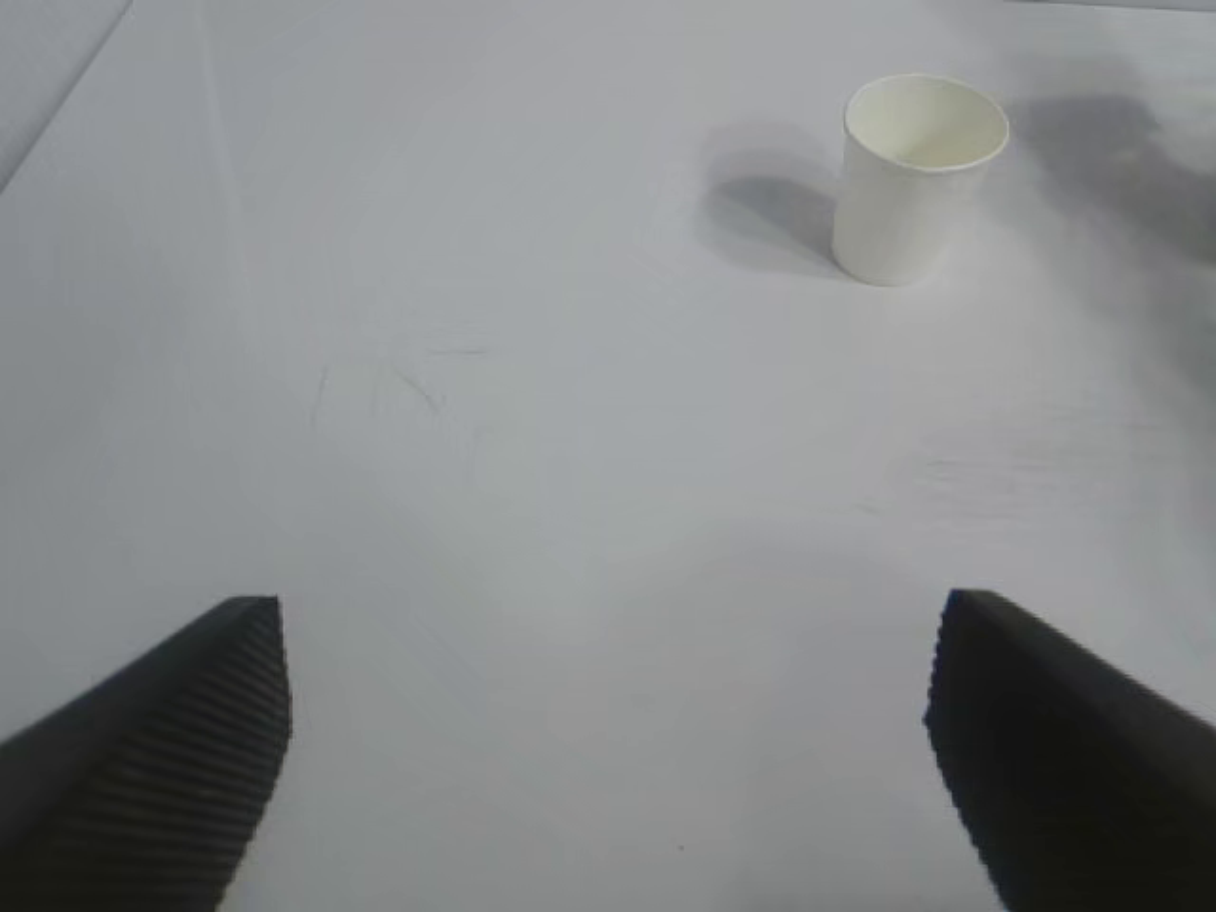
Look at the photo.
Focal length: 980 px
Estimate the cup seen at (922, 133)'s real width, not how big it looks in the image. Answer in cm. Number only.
6.7
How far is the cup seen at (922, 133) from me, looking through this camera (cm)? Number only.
50.0
